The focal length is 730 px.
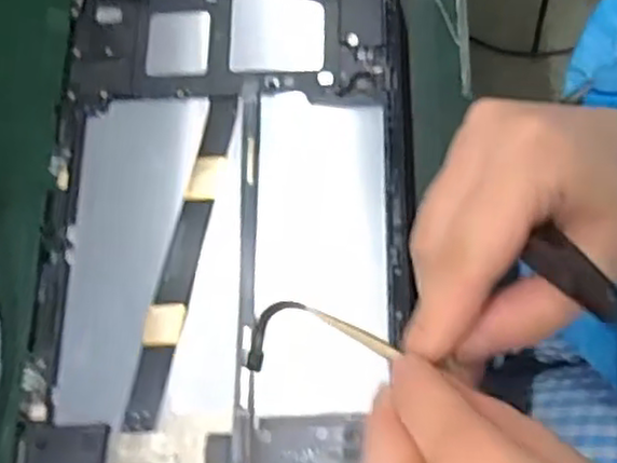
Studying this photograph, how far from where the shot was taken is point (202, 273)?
313 mm

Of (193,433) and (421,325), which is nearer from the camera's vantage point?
(421,325)

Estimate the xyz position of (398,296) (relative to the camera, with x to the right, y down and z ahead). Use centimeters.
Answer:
(3.7, 2.6, 29.6)

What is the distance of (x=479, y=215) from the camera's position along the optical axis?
0.193 m

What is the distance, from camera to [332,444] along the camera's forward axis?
0.285 m

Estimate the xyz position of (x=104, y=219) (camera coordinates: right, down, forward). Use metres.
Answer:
(-0.084, -0.006, 0.325)

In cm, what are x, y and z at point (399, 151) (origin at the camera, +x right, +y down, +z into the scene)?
(4.0, -3.5, 31.3)

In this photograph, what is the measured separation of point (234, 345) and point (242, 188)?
0.214ft

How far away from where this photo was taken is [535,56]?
1.104 meters

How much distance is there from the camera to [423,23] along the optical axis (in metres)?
0.353

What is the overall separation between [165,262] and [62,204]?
0.053 m

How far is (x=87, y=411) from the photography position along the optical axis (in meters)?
0.306

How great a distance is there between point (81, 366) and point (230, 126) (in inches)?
4.48

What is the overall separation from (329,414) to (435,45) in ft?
0.591

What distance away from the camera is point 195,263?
0.315 metres

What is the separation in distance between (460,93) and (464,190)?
0.155m

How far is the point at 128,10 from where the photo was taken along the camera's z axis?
345 mm

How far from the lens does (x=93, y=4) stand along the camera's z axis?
0.351 metres

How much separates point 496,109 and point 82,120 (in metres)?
0.201
